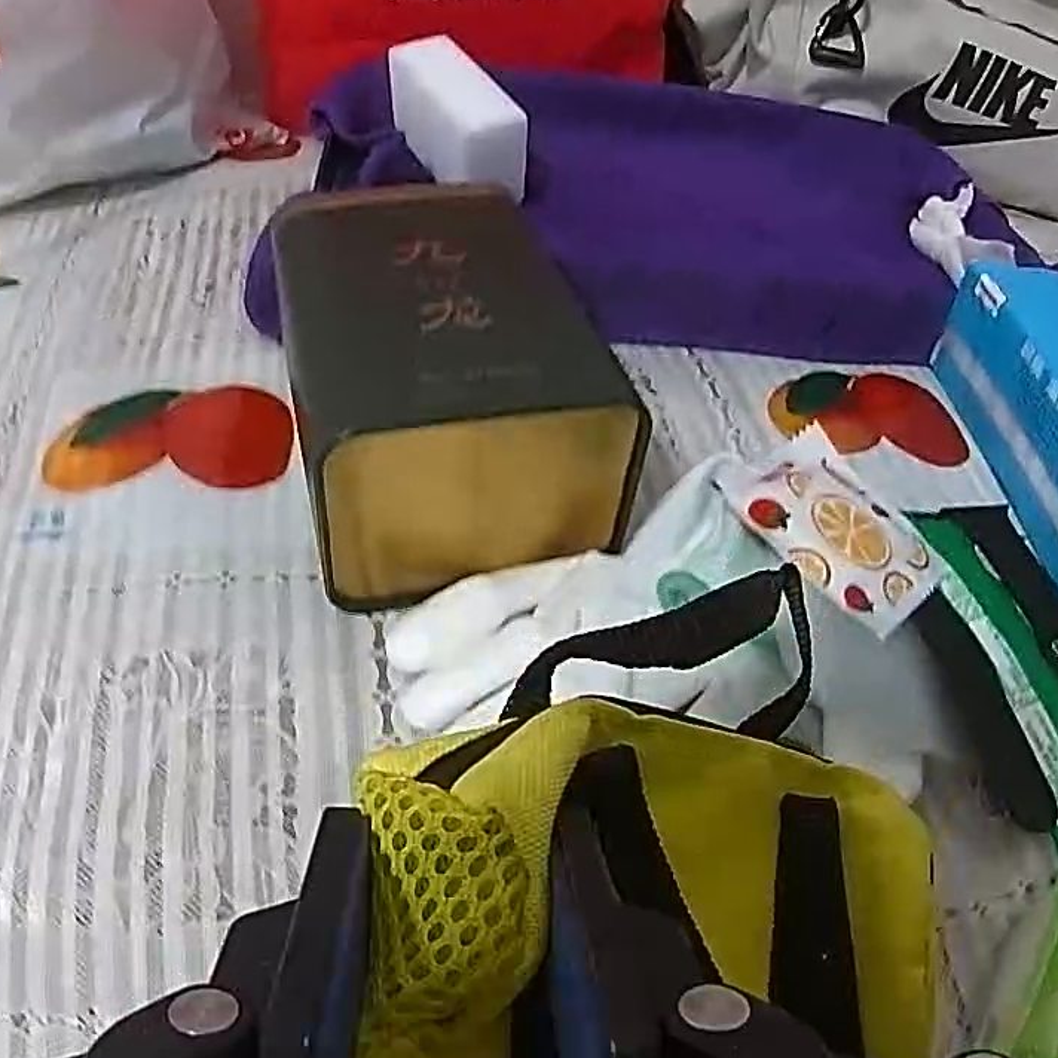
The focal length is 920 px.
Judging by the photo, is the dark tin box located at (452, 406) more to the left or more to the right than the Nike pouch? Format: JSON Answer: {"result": "left"}
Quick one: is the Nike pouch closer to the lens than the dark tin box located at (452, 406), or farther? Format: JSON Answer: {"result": "farther"}
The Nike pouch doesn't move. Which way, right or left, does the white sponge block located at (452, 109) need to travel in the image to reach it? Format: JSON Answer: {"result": "right"}
